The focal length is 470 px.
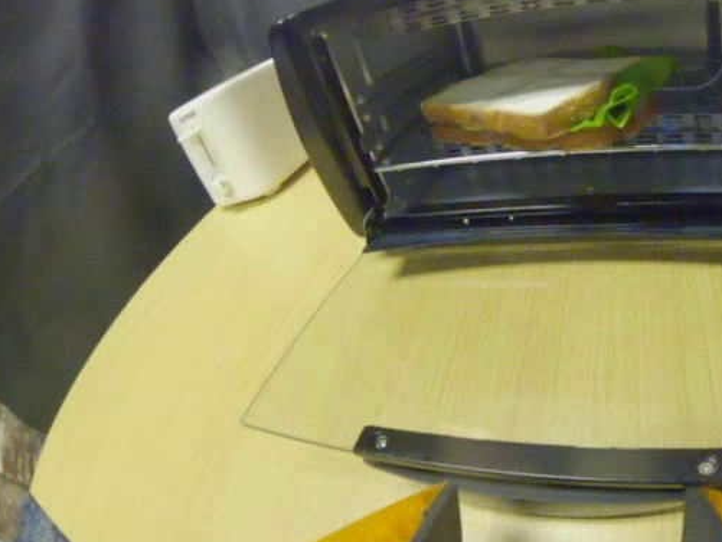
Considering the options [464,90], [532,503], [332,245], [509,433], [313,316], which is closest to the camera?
[532,503]

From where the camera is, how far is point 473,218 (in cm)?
27.5

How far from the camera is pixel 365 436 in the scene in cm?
19.7

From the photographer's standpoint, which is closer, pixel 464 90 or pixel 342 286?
pixel 464 90

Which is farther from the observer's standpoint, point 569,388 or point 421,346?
point 421,346

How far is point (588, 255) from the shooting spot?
0.243 metres

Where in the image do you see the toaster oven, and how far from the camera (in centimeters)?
(607,94), 18.5 centimeters

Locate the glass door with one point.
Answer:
(571, 361)

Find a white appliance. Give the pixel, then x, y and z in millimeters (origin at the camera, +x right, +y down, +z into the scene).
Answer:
(237,133), at (-158, -174, 517)

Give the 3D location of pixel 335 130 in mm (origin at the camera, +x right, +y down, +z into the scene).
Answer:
(-23, -96, 283)

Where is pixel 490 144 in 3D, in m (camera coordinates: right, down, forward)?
(0.061, -0.074, 0.226)

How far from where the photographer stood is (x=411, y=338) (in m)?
0.255

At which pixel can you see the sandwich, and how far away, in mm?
(545, 104), 191 mm

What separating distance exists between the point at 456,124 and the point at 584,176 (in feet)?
0.296

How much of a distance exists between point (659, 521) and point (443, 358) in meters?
0.137

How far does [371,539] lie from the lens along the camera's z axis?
0.355 ft

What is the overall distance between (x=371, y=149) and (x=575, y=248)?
5.81 inches

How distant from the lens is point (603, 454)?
137 millimetres

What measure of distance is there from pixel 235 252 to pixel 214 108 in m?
0.192

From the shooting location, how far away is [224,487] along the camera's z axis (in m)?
0.242

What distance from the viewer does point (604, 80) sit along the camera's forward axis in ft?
0.610
